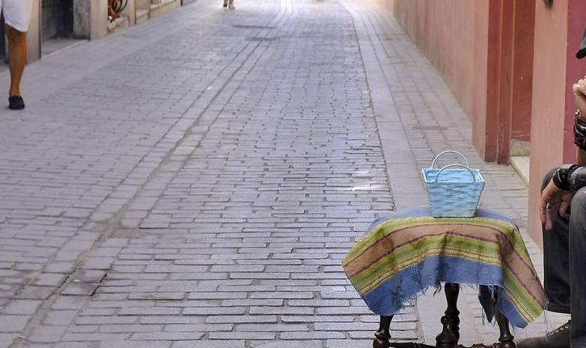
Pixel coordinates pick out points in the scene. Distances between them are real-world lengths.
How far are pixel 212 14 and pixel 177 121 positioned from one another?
51.7 feet

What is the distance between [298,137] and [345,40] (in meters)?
10.4

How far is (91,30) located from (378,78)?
506cm

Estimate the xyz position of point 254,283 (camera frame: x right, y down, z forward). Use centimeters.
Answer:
(-17, 47, 621)

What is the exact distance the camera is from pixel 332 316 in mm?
5734

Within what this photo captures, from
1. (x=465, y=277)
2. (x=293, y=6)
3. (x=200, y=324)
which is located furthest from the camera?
(x=293, y=6)

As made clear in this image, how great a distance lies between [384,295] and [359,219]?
2.79m

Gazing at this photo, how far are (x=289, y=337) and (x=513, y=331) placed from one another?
88 centimetres

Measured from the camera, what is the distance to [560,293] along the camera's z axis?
5.08 meters

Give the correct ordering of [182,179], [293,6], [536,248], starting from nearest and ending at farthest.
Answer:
[536,248]
[182,179]
[293,6]

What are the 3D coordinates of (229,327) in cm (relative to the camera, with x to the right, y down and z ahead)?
(-25, 59, 555)

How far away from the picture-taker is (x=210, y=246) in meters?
6.92

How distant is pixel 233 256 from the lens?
6.70 meters

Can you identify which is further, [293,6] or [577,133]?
[293,6]

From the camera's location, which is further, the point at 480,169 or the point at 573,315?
the point at 480,169

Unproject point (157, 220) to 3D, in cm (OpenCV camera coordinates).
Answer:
(-71, 24, 748)

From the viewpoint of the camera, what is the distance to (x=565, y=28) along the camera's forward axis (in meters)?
6.44

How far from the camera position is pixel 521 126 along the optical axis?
939 cm

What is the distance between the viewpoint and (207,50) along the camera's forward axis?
17795 millimetres

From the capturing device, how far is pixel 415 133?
35.3 ft

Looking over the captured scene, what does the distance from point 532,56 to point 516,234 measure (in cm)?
484

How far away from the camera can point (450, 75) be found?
13.8m
